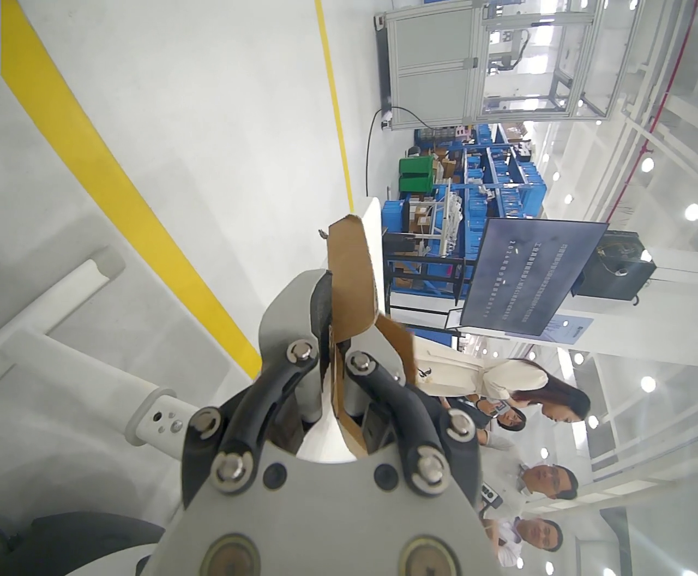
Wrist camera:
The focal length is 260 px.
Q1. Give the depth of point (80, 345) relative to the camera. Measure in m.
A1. ~0.545 m

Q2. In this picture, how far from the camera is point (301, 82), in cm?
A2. ~120.3 cm

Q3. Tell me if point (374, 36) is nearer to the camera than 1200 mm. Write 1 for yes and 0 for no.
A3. 0

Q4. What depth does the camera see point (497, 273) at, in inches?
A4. ~86.6 in

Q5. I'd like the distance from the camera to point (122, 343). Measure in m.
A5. ~0.630 m

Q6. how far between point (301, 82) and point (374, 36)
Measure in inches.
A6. ~62.4 in

